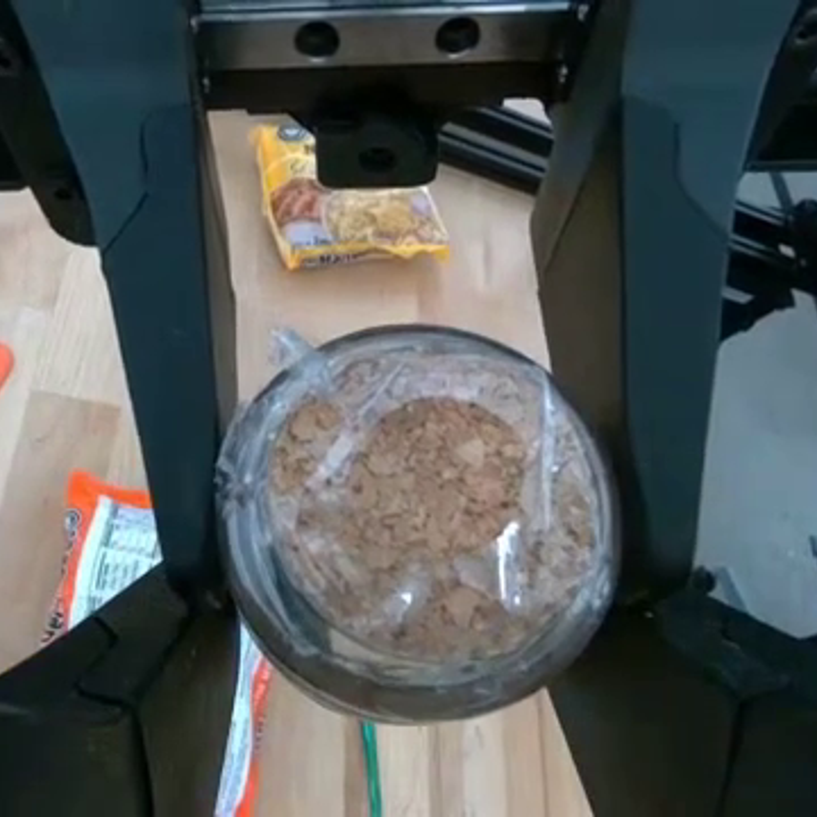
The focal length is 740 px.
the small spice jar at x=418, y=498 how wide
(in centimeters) Approx. 3.6cm
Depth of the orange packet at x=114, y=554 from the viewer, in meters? Approx. 0.330m
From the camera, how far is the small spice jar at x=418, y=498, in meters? Approx. 0.065m
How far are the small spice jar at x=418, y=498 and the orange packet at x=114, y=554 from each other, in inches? Approx. 11.3in
